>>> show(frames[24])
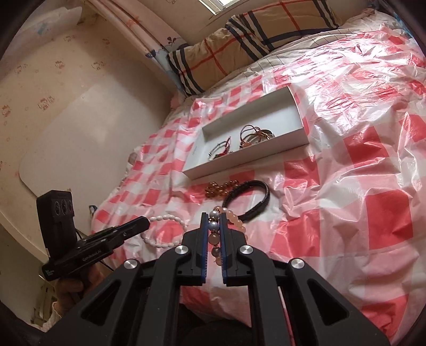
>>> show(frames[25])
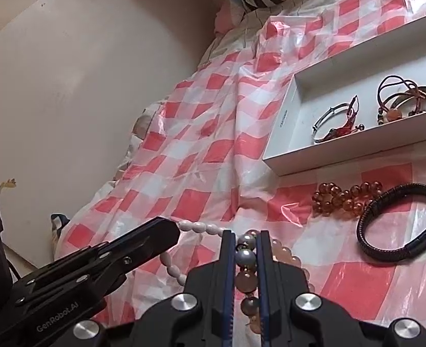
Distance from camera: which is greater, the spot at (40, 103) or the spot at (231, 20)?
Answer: the spot at (231, 20)
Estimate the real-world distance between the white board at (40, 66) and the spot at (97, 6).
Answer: around 33.2 centimetres
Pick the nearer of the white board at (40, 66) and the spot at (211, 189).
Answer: the spot at (211, 189)
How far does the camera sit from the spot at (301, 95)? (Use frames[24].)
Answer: around 30.0 centimetres
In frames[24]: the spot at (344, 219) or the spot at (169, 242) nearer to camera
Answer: the spot at (344, 219)
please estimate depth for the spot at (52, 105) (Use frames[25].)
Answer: around 87.0 centimetres
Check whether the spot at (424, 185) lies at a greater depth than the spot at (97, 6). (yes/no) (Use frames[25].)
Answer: no
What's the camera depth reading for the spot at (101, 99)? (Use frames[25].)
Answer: around 97.4 centimetres
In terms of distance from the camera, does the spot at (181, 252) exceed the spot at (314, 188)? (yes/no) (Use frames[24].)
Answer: no
